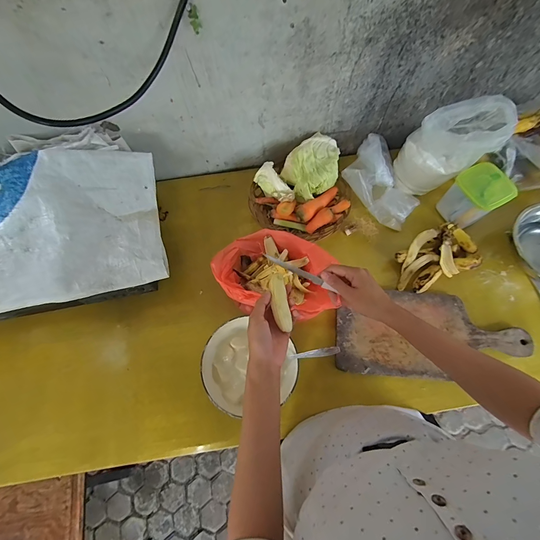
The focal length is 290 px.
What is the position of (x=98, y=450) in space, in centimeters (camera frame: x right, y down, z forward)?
(-31.0, 32.6, 52.8)

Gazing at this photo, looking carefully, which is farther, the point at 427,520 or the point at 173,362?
the point at 173,362

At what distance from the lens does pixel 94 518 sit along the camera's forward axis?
1.103 metres

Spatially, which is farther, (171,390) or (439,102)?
(439,102)

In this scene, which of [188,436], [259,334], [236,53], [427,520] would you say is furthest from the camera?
[188,436]

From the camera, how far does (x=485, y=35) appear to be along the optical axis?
0.514m

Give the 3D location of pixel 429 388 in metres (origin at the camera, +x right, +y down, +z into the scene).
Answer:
(0.300, 0.224, 0.552)

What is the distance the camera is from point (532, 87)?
0.645 metres

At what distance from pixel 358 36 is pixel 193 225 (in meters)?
0.474

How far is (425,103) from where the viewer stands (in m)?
0.640

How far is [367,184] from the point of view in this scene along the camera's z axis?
659 mm

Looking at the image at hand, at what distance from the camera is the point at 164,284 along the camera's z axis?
2.078ft

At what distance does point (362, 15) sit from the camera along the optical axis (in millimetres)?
451

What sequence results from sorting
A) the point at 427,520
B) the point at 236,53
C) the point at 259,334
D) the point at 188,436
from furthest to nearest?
the point at 188,436 > the point at 236,53 > the point at 259,334 > the point at 427,520

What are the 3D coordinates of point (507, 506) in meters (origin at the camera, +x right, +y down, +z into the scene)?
(0.166, 0.166, 0.205)

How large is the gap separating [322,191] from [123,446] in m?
0.633

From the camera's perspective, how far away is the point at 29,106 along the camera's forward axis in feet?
1.625

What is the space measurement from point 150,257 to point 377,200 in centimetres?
49.7

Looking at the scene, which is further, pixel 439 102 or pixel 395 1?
pixel 439 102

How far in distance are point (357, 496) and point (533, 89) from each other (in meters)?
0.883

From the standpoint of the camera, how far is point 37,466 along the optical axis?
0.522 metres

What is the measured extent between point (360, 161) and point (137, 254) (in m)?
0.523

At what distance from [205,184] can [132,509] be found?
4.148 ft
